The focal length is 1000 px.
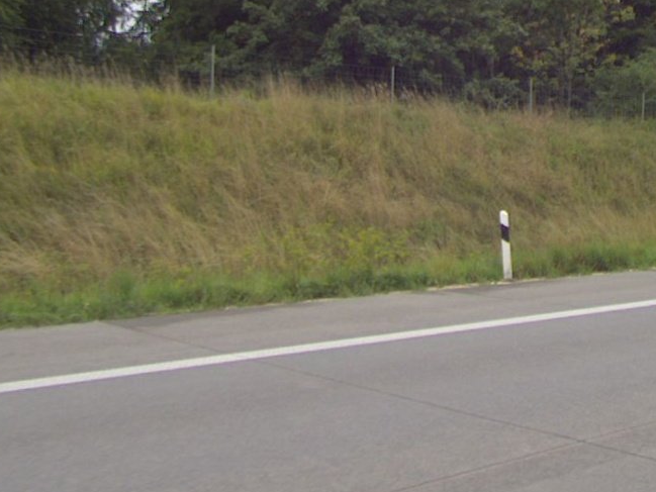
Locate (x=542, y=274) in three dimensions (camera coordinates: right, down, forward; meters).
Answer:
(3.51, 0.45, 16.17)

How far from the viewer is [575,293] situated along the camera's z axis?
42.7 feet

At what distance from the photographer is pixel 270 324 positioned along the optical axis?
10.5 m

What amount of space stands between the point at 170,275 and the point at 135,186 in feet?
16.5

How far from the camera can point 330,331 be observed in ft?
32.5

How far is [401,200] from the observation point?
20.5 m

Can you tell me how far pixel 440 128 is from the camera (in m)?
23.7

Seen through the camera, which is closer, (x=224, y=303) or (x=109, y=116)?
(x=224, y=303)

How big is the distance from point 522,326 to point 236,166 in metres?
9.87

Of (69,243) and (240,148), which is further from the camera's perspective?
(240,148)

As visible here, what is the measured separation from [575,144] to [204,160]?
11976mm

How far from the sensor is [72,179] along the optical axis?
17.3 m

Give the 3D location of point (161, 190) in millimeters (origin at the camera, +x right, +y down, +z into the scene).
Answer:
(-2836, -943, 17667)

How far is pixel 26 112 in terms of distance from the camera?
18.1 metres

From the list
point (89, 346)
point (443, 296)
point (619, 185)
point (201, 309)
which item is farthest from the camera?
point (619, 185)

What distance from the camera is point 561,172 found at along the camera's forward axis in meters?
24.8

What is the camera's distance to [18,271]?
49.5 feet

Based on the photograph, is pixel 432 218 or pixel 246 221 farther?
pixel 432 218

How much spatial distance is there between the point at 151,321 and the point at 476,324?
3.42m

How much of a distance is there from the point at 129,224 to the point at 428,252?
5794 mm

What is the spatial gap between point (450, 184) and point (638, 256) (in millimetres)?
4803

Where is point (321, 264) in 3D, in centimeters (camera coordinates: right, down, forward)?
(-6, 25, 1489)

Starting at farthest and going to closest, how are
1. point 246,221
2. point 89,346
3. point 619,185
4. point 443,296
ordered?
point 619,185, point 246,221, point 443,296, point 89,346
